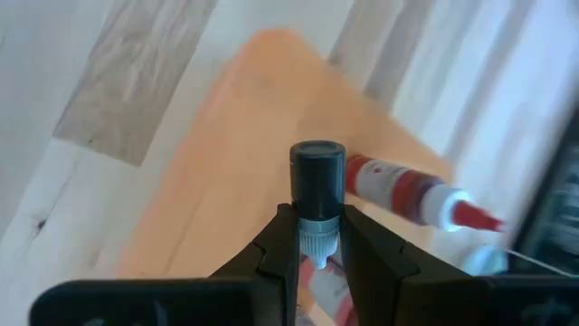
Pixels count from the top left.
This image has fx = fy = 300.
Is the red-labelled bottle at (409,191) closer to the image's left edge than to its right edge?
no
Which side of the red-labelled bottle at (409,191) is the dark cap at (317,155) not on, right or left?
right
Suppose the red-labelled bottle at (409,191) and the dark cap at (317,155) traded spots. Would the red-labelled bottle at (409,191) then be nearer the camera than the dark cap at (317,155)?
yes
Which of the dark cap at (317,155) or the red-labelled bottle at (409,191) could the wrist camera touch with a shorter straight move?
the dark cap
